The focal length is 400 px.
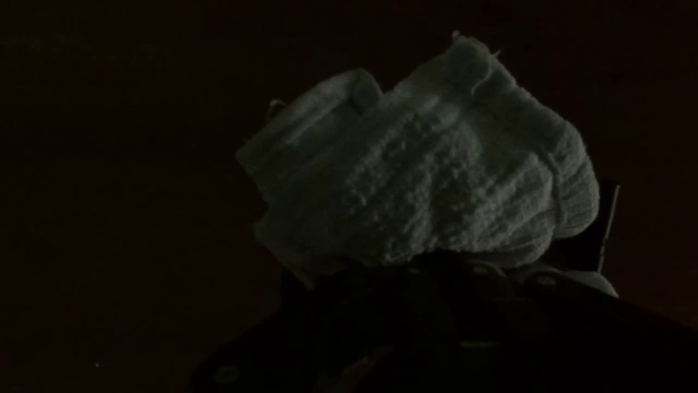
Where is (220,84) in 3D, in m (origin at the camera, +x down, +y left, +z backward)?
(-0.078, 0.090, -0.276)

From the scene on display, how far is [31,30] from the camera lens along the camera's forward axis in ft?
0.886

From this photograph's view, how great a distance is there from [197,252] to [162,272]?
0.035 metres

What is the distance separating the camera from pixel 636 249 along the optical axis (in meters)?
0.299

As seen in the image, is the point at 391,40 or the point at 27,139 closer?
the point at 391,40

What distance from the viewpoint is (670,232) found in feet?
0.965

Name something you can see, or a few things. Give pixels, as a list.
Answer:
- pale towel (420,180)
- black box (603,234)

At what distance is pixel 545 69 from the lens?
0.266 m

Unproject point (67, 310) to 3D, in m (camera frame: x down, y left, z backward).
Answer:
(0.092, 0.232, -0.329)

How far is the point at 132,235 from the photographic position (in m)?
0.309

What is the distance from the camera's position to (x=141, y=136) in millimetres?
287

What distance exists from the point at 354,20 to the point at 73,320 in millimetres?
326

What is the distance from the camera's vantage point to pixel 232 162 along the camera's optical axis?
0.954 ft

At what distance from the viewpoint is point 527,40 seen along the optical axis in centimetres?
26.1

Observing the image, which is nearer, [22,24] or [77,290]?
[22,24]

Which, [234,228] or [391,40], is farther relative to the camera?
[234,228]

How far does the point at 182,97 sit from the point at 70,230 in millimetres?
141

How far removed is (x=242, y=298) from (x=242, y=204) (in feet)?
0.263
